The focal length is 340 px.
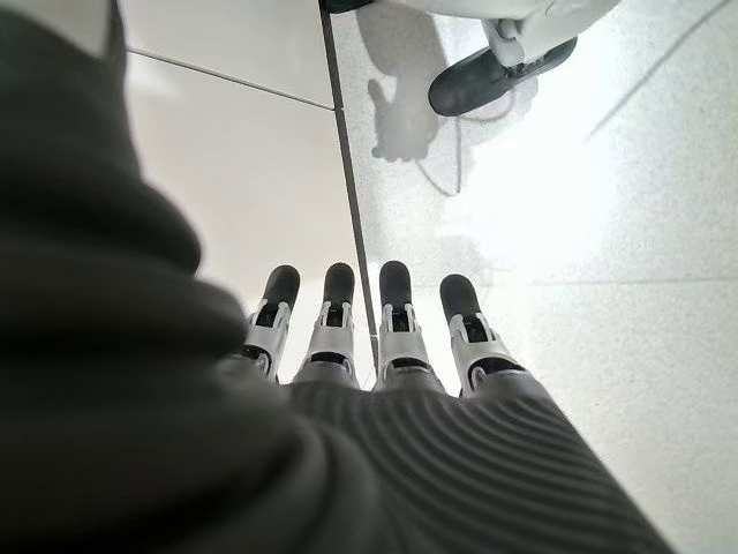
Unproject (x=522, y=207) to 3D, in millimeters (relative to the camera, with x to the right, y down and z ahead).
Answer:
(282, -112, 528)

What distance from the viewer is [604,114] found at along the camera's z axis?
458 millimetres

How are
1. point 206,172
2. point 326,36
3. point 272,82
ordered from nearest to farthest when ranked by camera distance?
point 206,172 → point 272,82 → point 326,36

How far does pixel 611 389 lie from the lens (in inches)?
21.77

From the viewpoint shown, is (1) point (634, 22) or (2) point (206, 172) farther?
(1) point (634, 22)

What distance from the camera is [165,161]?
0.775 feet

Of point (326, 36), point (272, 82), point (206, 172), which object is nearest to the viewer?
point (206, 172)

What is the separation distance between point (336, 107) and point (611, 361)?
579 mm

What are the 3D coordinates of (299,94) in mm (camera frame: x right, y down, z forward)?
(-47, -217, 401)

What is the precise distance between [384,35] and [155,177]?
46.8cm

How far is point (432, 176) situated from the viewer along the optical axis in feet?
1.836

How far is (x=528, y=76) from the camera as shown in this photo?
0.465 meters

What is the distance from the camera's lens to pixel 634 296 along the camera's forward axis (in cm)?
50.6

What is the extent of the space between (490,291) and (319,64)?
432 mm

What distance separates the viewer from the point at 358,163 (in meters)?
0.594

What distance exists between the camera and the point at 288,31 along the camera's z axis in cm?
38.7

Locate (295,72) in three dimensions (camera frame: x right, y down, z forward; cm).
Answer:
(-5.0, -24.0, 39.7)

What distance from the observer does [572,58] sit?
17.83 inches

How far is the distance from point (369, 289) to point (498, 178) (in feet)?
0.873

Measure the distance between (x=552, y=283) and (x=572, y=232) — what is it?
82 mm

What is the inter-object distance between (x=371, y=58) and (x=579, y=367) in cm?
60.0

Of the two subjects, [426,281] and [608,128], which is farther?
[426,281]
